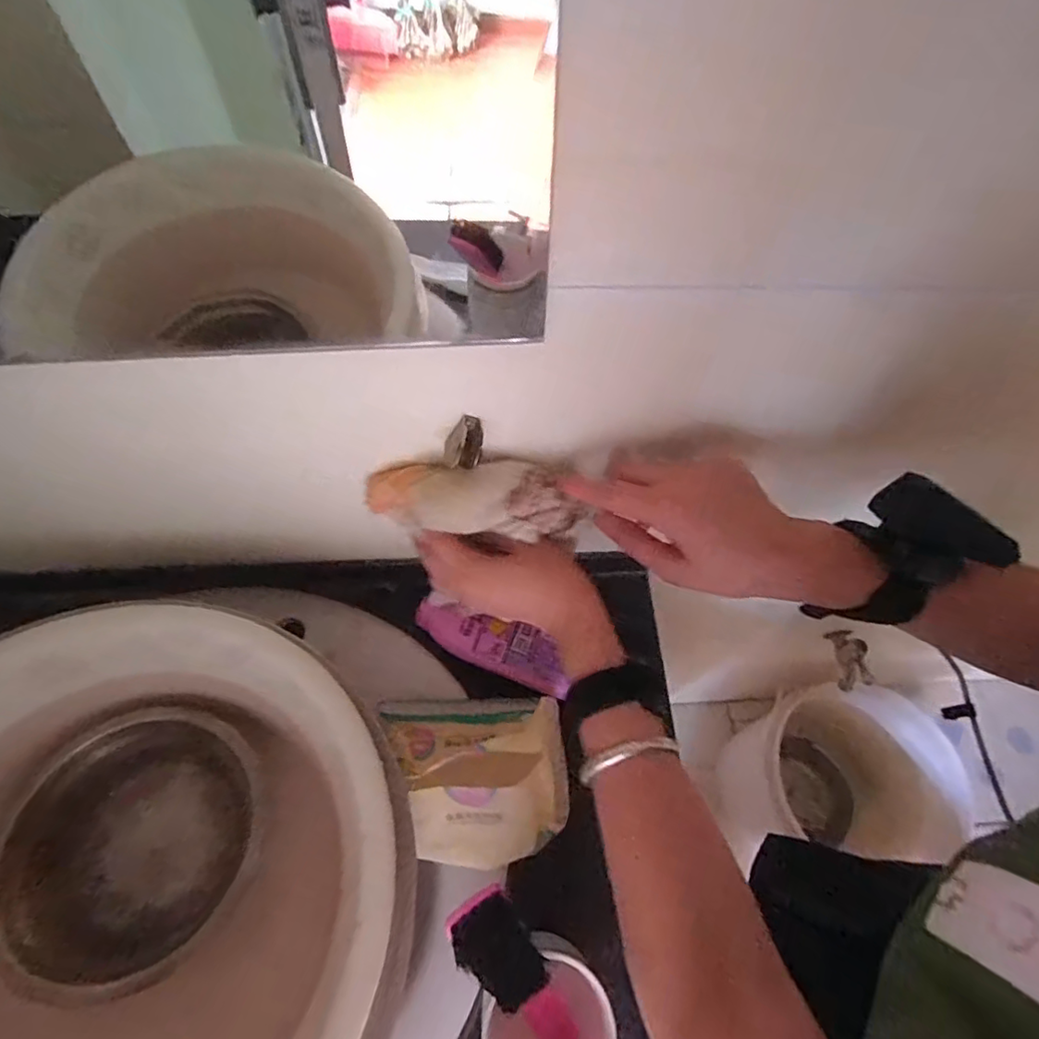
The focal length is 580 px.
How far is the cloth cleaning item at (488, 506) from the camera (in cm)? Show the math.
Endpoints: (364, 489), (585, 512)
Physical size: about 14.7 cm
Apparent size = sqrt((585 - 364)^2 + (512 - 489)^2) = 222 px
Distance from the camera = focal length * physical size / apparent size = 580 * 14.7 / 222 = 38.4 cm
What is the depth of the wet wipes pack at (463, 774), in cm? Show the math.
Endpoints: (394, 755), (566, 757)
Physical size: about 13.2 cm
Apparent size = sqrt((566 - 394)^2 + (757 - 755)^2) = 172 px
Distance from the camera = focal length * physical size / apparent size = 580 * 13.2 / 172 = 44.5 cm
